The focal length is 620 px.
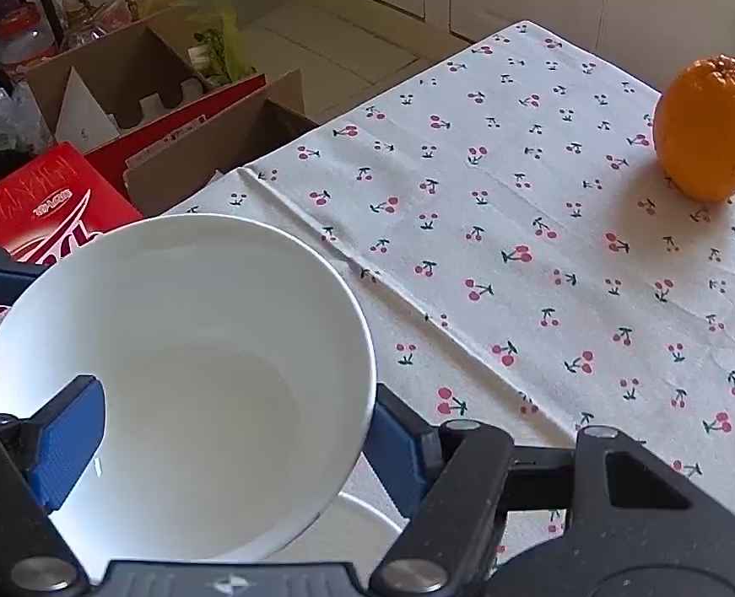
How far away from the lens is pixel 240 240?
16.4 cm

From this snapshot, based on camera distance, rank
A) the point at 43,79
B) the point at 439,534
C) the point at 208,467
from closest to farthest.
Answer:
the point at 439,534, the point at 208,467, the point at 43,79

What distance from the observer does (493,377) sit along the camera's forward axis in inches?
12.21

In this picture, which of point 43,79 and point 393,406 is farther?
point 43,79

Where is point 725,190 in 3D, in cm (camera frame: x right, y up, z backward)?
(23.7, 6.2, -35.9)

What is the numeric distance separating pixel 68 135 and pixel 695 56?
1088 mm

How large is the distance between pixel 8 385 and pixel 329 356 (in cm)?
8.6

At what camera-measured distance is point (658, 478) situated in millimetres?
84

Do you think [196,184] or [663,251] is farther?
[196,184]

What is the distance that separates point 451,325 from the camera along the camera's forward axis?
330 mm

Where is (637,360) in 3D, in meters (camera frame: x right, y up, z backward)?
(0.146, -0.035, -0.316)

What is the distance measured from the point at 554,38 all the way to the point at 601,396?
1.097 ft

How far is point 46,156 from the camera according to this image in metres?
0.650

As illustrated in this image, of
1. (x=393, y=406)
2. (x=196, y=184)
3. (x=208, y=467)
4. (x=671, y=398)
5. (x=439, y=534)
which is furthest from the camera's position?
(x=196, y=184)

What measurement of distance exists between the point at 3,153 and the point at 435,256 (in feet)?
3.029

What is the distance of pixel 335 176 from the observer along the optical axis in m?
0.401

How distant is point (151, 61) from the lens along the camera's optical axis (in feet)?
3.334

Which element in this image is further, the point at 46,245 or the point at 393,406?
the point at 46,245

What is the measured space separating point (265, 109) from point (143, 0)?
0.621 m

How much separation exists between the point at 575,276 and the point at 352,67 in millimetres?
1250

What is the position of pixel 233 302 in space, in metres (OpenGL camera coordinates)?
(-0.036, -0.001, -0.168)

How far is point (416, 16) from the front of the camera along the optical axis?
1.403m

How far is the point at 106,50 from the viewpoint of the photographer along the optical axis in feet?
3.125
